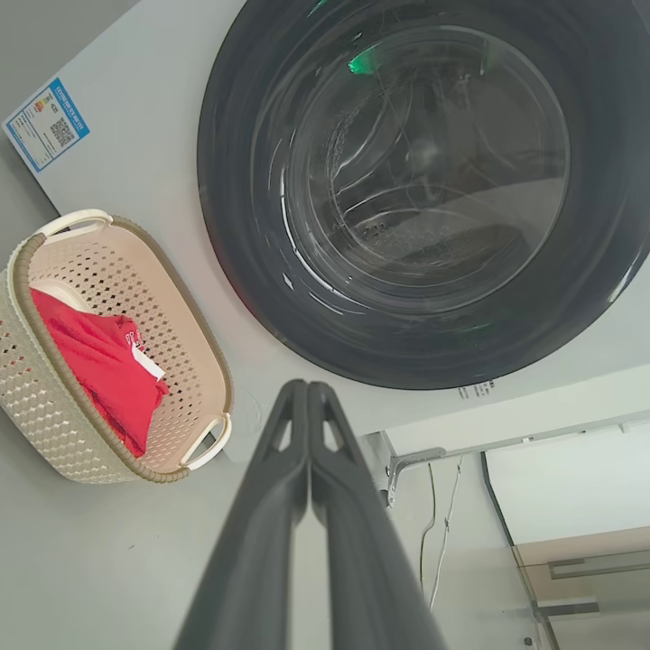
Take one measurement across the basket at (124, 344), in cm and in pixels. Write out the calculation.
True size ≈ 23.5 cm
Opposite edges: (11, 418), (191, 301)
Size in pixels = √((191 − 11)² + (418 − 301)²) = 215 px
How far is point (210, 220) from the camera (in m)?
0.503
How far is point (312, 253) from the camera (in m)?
0.530
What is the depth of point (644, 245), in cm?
43.1
